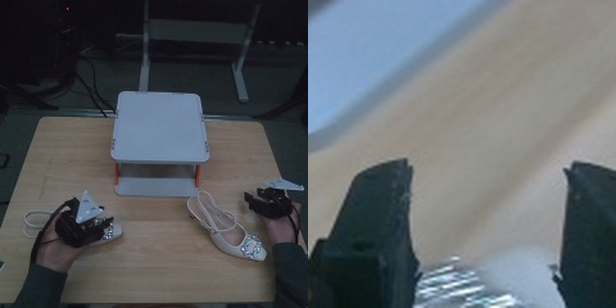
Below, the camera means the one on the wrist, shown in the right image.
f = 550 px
**Question:** For this image, determine the depth of the surface at 410,31.
**Answer:** ~25.7 cm

**Question:** What's the distance to the grey two-tier stand at pixel 408,11 from the camera position?
**Answer:** ~26.4 cm

**Question:** depth of the surface at 446,90
**Answer:** ~24.4 cm

